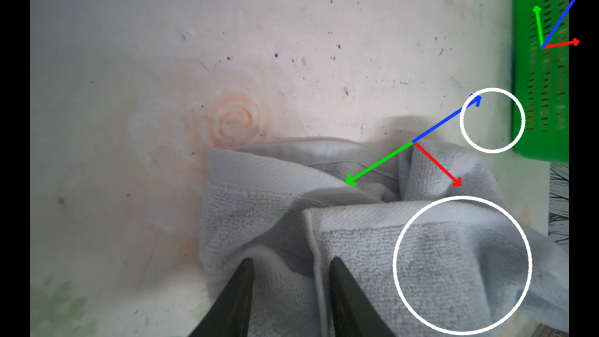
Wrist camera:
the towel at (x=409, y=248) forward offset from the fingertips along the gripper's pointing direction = 1.3 centimetres
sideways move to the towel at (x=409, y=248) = right 6.7 centimetres
